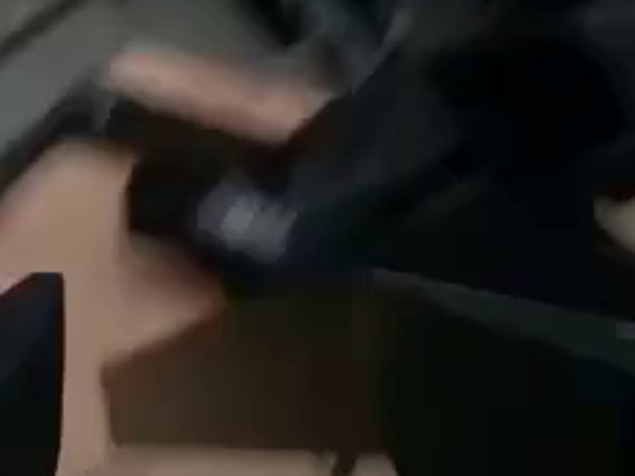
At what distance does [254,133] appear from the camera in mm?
765

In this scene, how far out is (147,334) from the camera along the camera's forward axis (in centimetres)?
57.9

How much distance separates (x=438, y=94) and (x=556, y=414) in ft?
0.746

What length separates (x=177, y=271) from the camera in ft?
2.085

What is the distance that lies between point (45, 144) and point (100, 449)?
307mm

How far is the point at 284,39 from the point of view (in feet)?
1.077

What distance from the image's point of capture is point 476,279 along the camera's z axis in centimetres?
32.2

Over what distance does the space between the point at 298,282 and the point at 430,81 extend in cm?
7.9

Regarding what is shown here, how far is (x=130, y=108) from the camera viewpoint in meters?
0.760

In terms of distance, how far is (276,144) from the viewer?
760 millimetres

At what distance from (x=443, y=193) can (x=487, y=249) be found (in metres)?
0.025

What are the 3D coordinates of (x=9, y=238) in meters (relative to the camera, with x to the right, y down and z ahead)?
(-0.223, 0.001, 0.623)

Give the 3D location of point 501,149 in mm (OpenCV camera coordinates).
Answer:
(60, -30, 314)

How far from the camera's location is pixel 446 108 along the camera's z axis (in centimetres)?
29.9

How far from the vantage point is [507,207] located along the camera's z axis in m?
0.311

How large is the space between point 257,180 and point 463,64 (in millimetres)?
397

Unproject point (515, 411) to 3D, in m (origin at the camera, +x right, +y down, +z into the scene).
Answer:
(0.016, 0.015, 0.083)

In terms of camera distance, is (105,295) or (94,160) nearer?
(105,295)
